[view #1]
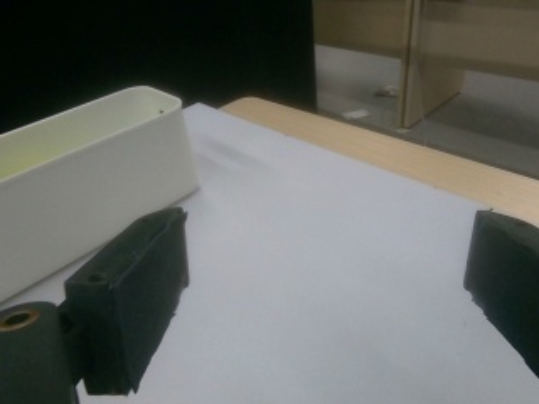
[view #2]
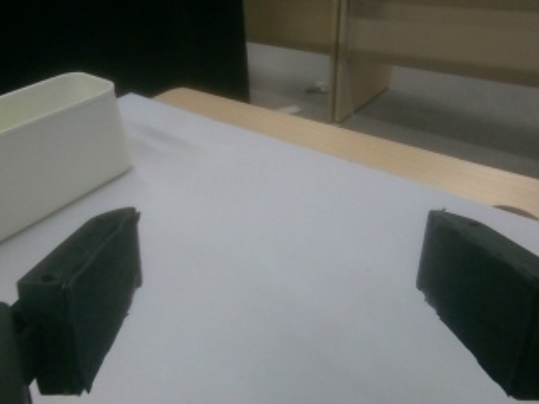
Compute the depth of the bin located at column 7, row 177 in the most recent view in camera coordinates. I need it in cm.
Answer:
30.1
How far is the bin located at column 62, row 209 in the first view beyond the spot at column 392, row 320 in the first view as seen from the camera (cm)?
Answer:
6.1
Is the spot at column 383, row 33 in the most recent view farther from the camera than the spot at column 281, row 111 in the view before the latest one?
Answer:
Yes.
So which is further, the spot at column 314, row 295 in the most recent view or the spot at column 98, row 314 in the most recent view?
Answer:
spot at column 314, row 295 in the most recent view
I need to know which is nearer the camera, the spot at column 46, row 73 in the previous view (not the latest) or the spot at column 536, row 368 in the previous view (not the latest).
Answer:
spot at column 536, row 368 in the previous view (not the latest)
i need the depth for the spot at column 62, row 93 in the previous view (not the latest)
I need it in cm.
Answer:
104.4
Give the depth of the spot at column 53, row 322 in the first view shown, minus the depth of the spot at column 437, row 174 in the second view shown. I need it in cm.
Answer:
-33.8
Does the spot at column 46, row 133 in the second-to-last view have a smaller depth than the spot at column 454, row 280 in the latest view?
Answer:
No.
